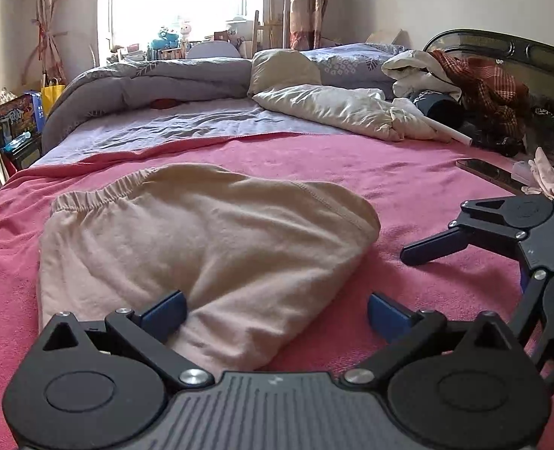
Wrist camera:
What margin of depth does the grey quilt seen at 145,85 have over the bed seen at 252,120?
Options: 64 mm | 141 mm
141 mm
Is it more than 1000 mm from the camera to pixel 225,104?
Options: Yes | No
No
Which is nearer to the camera, would you say: the beige folded garment seen at 202,243 or the dark phone seen at 492,172?
Options: the beige folded garment | the dark phone
the beige folded garment
closer one? pixel 358,73 / the cream pillow seen at 337,106
Options: pixel 358,73 | the cream pillow seen at 337,106
the cream pillow seen at 337,106
Checking: how far is the beige folded garment seen at 202,243 from the dark phone seen at 492,172?
Options: 1065 mm | 2173 mm | 522 mm | 4431 mm
522 mm
Along the viewing direction, how far away is pixel 106,69?
Options: 700 mm | 435 mm
700 mm
Give me the range from the camera to the pink blanket seen at 409,179.
Options: 705 mm | 332 mm
332 mm
